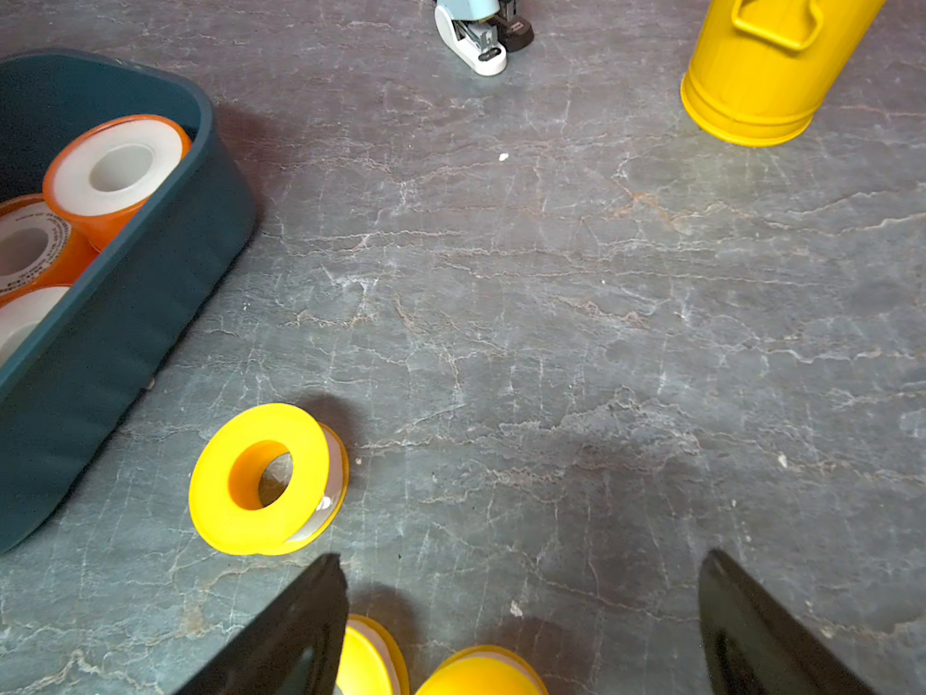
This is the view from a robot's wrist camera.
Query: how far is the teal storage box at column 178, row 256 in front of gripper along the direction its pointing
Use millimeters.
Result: about 137 mm
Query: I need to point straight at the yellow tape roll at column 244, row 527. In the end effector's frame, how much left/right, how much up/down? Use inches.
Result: left by 4.4 in / down by 2.0 in
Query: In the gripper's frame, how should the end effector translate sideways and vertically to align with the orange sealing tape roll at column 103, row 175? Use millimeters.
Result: left by 217 mm / up by 62 mm
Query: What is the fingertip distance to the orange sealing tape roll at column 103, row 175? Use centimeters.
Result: about 28.1 cm
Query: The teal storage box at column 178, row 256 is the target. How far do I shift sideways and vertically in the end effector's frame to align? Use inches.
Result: left by 6.6 in / up by 1.2 in
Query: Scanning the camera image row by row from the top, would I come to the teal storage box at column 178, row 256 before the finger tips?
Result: yes
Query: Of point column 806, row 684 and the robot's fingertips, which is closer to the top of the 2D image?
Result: the robot's fingertips
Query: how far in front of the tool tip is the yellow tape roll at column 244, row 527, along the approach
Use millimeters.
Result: about 56 mm
